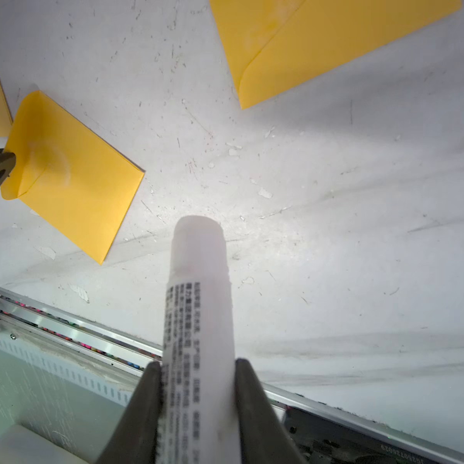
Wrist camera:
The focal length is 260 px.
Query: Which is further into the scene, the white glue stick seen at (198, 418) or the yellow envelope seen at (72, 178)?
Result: The yellow envelope is further.
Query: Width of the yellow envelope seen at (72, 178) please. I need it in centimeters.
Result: I'd say 11.7 cm.
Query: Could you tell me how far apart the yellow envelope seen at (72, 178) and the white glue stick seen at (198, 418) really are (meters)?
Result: 0.225 m or so.
